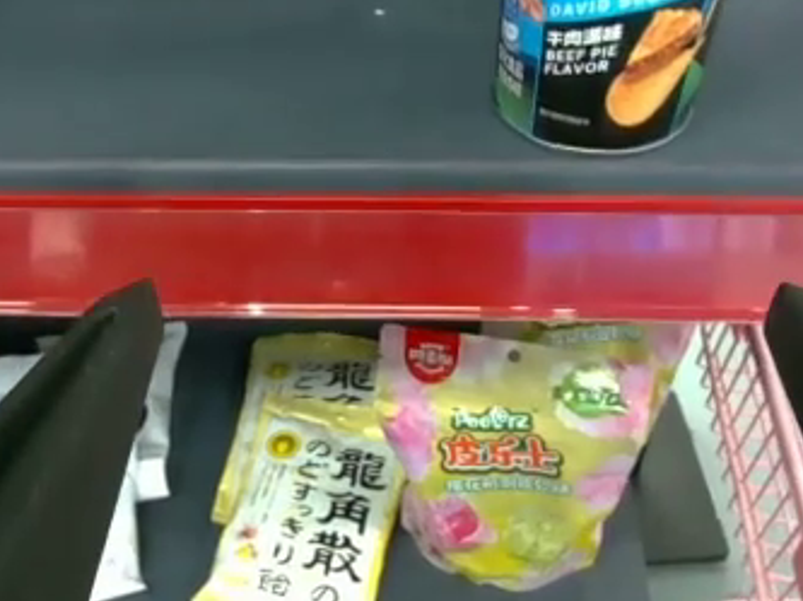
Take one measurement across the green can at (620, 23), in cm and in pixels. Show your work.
Actual size ≈ 6.0 cm
Edges: (499, 15), (710, 30)
Size in the image = √((710 − 499)² + (30 − 15)²) = 212 px
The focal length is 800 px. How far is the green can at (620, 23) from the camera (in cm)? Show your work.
Depth = focal length × actual size / size in the image = 800 × 6.0 / 212 = 22.6 cm
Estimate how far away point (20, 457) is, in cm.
8.7
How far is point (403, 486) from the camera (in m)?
0.624
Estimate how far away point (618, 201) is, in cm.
24.0
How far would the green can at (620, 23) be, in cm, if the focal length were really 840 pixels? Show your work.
Depth = focal length × actual size / size in the image = 840 × 6.0 / 212 = 23.8 cm
